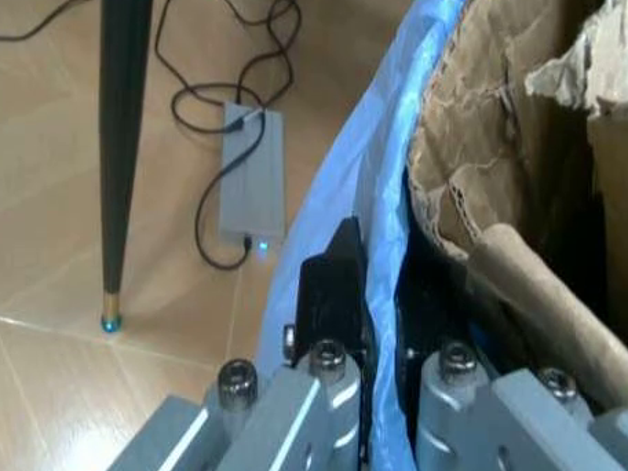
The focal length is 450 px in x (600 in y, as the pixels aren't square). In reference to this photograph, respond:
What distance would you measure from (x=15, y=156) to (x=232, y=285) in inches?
18.14

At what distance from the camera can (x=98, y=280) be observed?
32.94 inches

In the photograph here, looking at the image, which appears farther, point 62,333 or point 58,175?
point 58,175

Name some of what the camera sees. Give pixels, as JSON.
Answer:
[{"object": "brown cardboard box", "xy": [554, 161]}]

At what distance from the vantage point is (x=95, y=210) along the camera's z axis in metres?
0.88

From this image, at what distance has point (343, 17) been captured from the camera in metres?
1.32

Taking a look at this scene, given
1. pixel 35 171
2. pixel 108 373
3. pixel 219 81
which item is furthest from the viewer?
pixel 219 81

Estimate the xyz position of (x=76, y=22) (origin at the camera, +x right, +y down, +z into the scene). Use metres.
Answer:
(-0.550, -0.369, 1.058)

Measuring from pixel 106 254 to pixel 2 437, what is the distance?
0.28 meters

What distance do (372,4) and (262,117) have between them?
22.28 inches

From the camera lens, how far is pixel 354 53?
1273 millimetres

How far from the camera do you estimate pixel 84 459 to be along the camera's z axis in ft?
2.36

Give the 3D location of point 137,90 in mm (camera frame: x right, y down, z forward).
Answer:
(-190, -117, 490)

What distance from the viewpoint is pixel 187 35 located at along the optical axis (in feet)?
3.71

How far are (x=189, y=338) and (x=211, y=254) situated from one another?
0.14 meters

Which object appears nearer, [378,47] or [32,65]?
[32,65]

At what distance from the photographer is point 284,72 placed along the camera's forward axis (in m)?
1.17

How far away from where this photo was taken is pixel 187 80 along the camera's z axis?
1.07m
